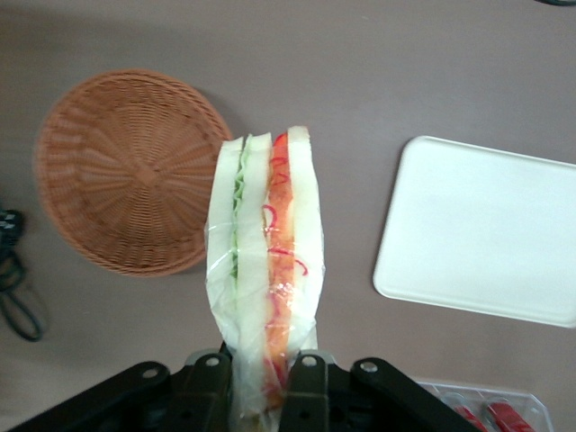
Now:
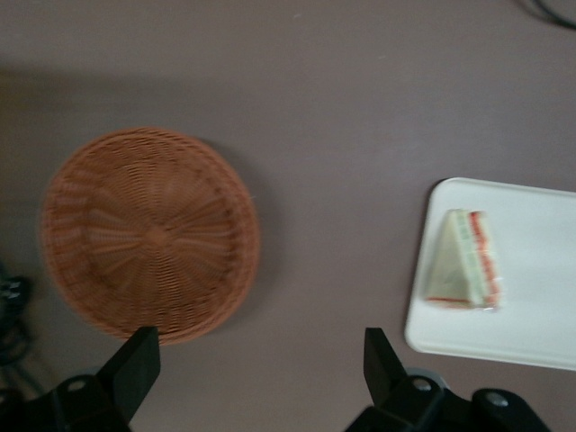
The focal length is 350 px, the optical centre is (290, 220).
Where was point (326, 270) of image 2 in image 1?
hidden
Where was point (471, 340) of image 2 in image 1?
[431, 288]
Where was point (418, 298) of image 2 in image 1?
[385, 247]
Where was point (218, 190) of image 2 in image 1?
[206, 135]
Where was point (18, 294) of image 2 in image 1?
[13, 226]
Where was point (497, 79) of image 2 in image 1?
[470, 46]
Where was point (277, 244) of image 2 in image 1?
hidden
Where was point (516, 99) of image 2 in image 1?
[486, 66]
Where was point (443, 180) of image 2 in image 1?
[413, 138]
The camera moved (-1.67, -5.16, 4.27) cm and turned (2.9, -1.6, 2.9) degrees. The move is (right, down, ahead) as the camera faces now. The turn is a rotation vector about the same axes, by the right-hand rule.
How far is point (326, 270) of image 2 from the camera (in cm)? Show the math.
Match in image 1: hidden, so can't triangulate
Depth: about 52.0 cm
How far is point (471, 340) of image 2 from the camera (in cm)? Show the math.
Match in image 1: (431, 288)
Lens distortion: small
With the camera's turn undone = (431, 288) rotated by (-2.9, 1.6, -2.9) degrees = (448, 300)
Shift in y = 300 - 340 = -40 px
Pixels from centre = 300 - 220 = 80 px
Depth = (focal length * move down - pixels from centre * move ahead) / shift = (350 * (-5.16) - 80 * 4.27) / (-40) = (-1806 - 341.6) / (-40) = -2147.6 / (-40) = 53.7 cm
